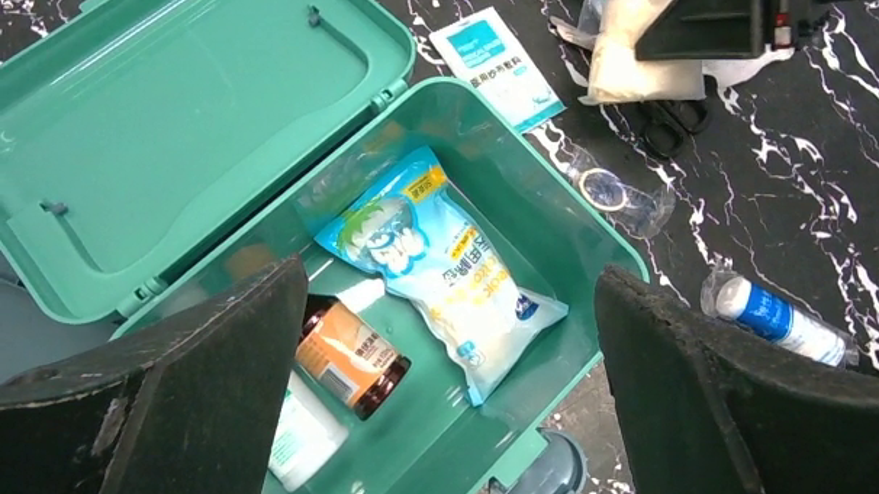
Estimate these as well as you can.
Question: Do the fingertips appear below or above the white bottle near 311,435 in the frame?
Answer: In the frame, the fingertips are above the white bottle near 311,435.

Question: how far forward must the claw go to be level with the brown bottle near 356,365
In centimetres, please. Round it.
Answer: 5 cm ahead.

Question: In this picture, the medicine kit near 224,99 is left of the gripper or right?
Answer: Hmm, left.

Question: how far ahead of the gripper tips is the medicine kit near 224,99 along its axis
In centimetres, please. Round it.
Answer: I'd say 16 cm.

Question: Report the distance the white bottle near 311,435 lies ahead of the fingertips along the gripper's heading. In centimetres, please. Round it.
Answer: Close to 2 cm.

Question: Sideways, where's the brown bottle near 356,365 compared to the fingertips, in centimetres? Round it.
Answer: 5 cm to the left, roughly.

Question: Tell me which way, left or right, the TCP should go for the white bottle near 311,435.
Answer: I'd say left.

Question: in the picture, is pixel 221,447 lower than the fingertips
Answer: Yes.

